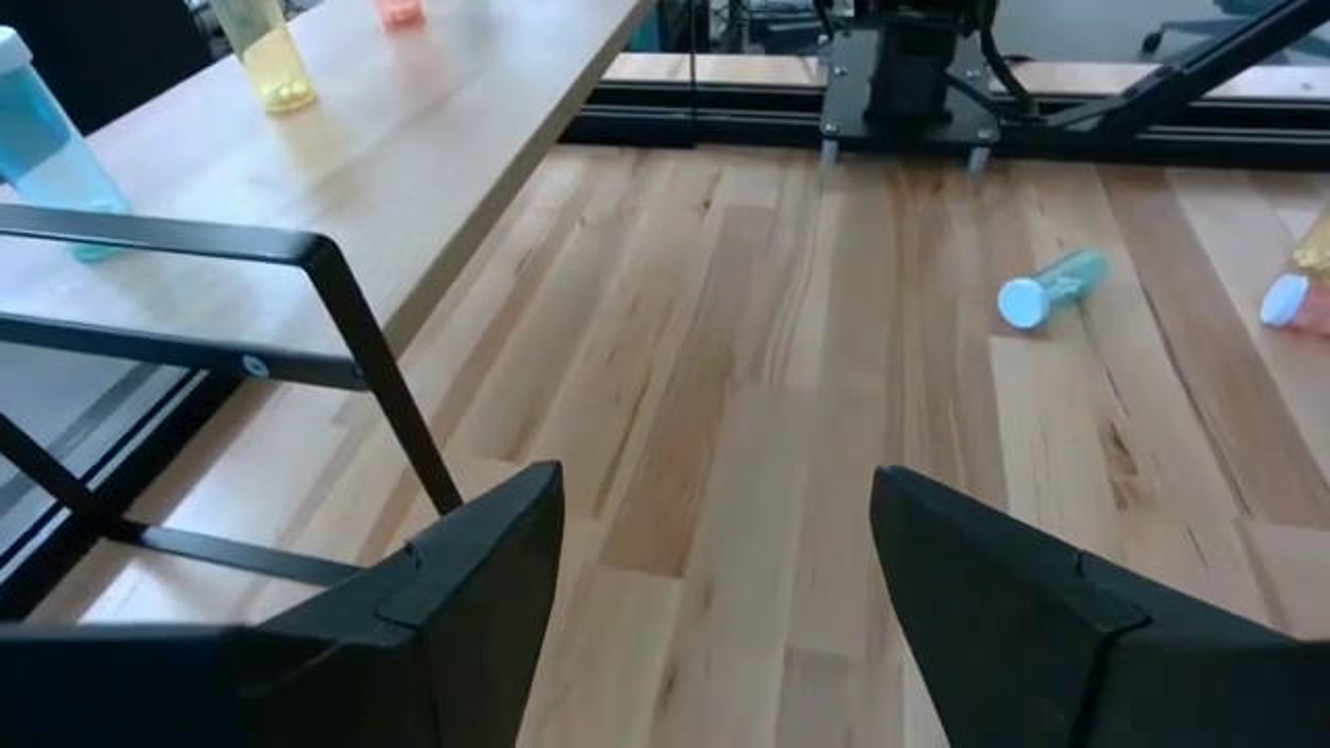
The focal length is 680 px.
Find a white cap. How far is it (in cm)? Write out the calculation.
Pixel: (1023, 298)
Opposite edges: (1005, 284), (1042, 321)
Span in pixels = √((1042 - 1005)² + (321 - 284)²) = 52 px
Actual span ≈ 2.7 cm
Distance from the camera = focal length × actual span / span in pixels = 680 × 2.7 / 52 = 35.3 cm
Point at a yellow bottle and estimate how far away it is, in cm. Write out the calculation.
Pixel: (256, 48)
Opposite edges: (241, 62), (290, 37)
Span in pixels = √((290 - 241)² + (62 - 37)²) = 55 px
Actual span ≈ 2.1 cm
Distance from the camera = focal length × actual span / span in pixels = 680 × 2.1 / 55 = 26.0 cm
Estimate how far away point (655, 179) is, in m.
0.503
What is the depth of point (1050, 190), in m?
0.456
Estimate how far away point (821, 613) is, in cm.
26.0
